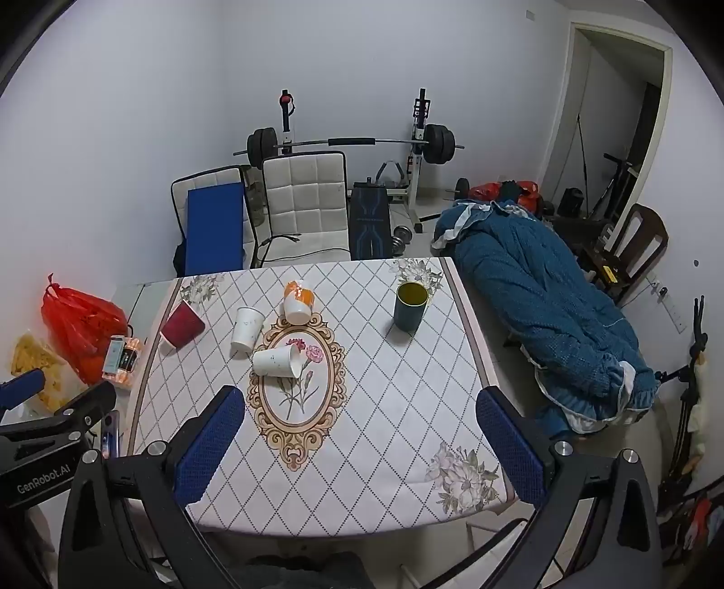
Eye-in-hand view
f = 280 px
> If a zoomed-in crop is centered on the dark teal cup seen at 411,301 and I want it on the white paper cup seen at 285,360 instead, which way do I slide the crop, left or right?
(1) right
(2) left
2
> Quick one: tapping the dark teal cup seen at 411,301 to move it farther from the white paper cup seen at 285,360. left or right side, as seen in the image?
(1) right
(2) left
2
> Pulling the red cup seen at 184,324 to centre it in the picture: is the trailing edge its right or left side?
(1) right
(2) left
2
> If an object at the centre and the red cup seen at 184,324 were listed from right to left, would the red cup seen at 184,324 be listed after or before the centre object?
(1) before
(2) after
2
